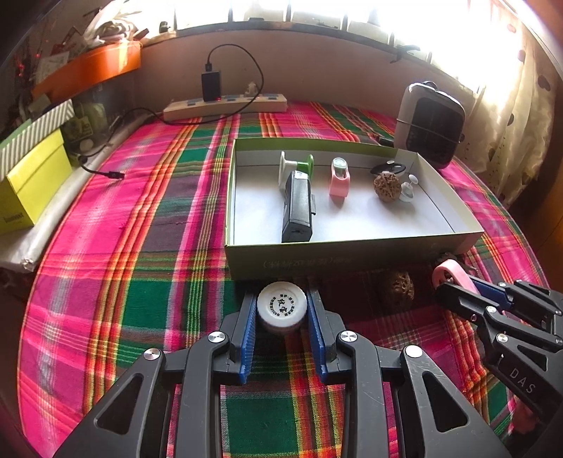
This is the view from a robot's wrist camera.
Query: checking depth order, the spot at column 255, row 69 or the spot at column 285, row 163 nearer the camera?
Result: The spot at column 285, row 163.
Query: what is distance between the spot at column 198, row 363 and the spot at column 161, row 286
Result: 3.6 inches.
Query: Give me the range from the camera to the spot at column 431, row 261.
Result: 6.4 inches.
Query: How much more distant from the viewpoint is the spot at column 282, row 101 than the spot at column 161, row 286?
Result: 9.2 inches.
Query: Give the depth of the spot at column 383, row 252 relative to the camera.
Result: 5.4 inches.
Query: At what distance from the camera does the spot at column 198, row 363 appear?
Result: 2.5 inches.
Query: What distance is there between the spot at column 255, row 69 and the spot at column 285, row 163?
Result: 15.9 inches.
